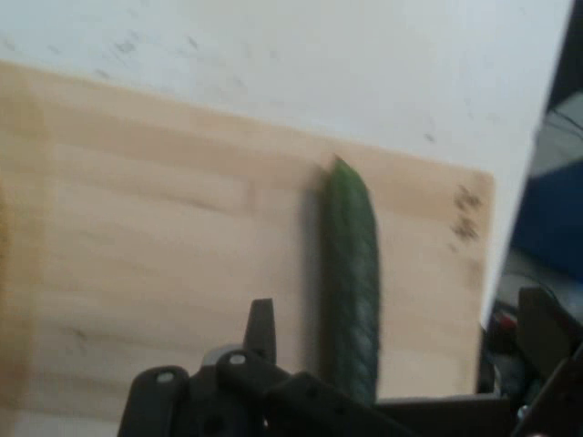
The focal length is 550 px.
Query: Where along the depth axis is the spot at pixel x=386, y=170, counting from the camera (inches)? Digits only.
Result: 15.8
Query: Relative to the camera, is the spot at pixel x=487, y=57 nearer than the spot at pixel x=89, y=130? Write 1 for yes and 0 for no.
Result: 0
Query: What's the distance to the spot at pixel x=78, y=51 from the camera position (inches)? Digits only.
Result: 14.9
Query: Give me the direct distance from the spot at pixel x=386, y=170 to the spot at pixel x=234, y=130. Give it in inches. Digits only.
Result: 4.5
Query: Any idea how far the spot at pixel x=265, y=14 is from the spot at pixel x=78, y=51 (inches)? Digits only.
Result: 5.4
